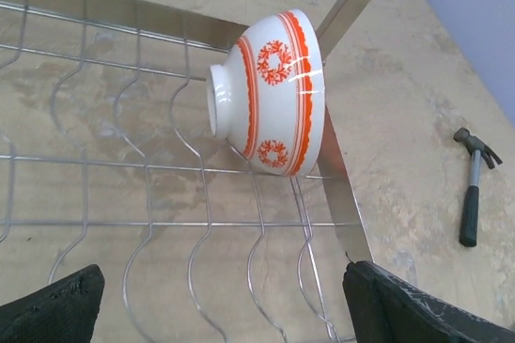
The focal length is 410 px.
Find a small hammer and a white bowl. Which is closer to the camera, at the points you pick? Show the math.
Small hammer: pixel (479, 151), depth ≈ 50.0 cm
White bowl: pixel (267, 102), depth ≈ 23.7 cm
Comparison: 23.7 < 50.0
Closer: white bowl
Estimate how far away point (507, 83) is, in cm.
60.6
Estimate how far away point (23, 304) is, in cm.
10.6
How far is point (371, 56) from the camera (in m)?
0.519
